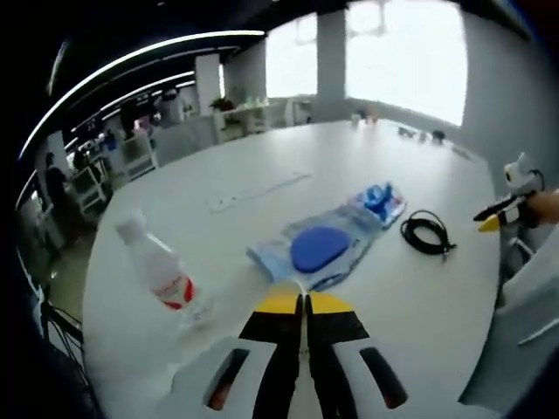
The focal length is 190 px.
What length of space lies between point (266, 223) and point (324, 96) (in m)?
3.050

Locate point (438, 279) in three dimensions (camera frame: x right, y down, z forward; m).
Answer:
(0.240, 0.111, 0.235)

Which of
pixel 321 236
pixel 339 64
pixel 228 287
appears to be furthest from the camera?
pixel 339 64

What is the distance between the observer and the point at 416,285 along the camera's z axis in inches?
9.33

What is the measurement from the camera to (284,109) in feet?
8.806

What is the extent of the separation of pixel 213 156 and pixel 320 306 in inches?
31.79

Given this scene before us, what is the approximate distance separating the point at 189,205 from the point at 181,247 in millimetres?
159

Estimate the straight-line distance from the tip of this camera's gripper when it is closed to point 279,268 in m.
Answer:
0.147

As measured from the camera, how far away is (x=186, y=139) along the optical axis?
994 mm

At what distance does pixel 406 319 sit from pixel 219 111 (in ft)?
12.096

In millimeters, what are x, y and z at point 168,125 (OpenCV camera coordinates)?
(-1723, -1185, 1800)

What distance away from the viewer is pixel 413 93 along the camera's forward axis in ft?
5.138

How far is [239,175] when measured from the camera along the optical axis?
1.806 feet

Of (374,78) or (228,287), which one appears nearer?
(228,287)

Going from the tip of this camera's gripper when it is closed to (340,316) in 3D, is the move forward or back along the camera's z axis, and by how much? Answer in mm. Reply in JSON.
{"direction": "back", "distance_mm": 40}

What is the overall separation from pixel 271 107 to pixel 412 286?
307.9 cm

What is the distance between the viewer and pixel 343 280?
261mm

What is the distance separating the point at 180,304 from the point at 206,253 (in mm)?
161

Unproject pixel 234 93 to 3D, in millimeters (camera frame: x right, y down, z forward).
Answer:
(-1979, -3760, 4644)

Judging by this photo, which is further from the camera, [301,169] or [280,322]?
[301,169]

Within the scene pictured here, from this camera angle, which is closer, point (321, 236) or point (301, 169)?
point (321, 236)

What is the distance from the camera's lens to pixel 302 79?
2825 millimetres

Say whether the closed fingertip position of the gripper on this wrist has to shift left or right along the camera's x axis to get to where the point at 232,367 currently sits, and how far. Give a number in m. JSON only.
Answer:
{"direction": "left", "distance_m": 0.021}

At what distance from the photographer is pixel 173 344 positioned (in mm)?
169

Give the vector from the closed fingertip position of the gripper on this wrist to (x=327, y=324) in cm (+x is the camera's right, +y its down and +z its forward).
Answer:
(1.7, 0.3, -4.5)

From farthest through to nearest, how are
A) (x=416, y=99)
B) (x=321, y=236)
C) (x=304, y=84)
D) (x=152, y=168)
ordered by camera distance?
1. (x=304, y=84)
2. (x=152, y=168)
3. (x=416, y=99)
4. (x=321, y=236)

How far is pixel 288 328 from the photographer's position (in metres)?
0.076
